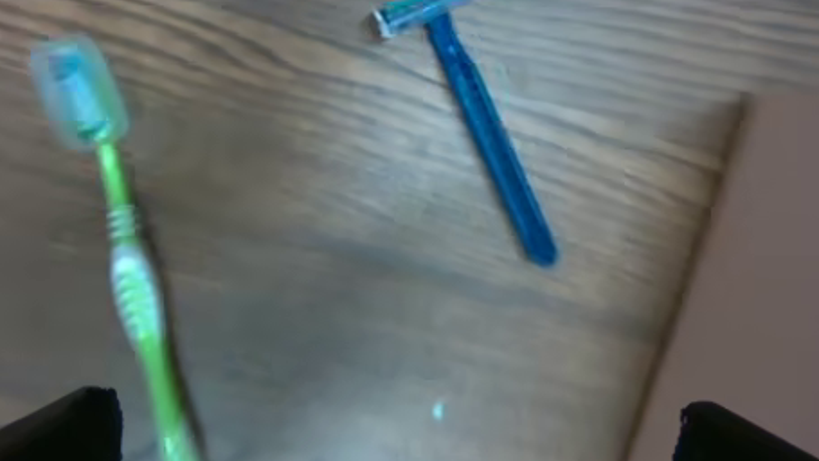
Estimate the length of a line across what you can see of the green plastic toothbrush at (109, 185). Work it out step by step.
Physical size ≈ 15.7 cm
Opposite edges: (61, 38), (195, 445)
Size in the image = √((195 - 61)² + (445 - 38)²) = 428 px
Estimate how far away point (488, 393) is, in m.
0.241
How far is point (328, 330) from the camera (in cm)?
23.0
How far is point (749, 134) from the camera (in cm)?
23.0
